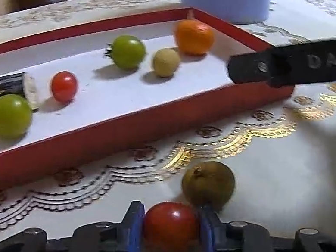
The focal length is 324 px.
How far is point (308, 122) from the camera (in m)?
0.254
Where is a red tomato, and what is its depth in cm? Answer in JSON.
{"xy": [171, 225], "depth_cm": 13.0}
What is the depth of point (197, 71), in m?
0.321
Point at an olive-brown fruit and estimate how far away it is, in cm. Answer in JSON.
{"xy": [208, 185], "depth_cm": 17.2}
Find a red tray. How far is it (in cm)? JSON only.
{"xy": [96, 147], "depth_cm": 20.5}
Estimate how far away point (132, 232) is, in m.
0.111
